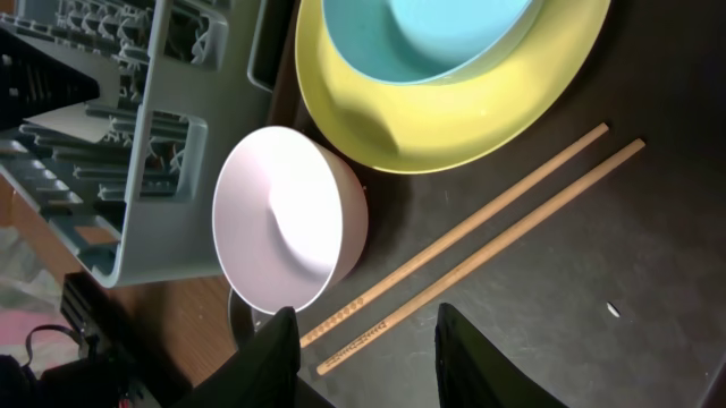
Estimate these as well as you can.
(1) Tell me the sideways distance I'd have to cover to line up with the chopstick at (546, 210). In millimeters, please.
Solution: 95 right
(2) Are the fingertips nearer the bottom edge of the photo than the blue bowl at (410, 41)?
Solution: yes
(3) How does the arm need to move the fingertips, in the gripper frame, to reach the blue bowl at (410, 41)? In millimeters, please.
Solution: 30 right; 68 up; 175 forward
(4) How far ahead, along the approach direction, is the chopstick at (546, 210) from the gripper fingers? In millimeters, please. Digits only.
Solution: 97
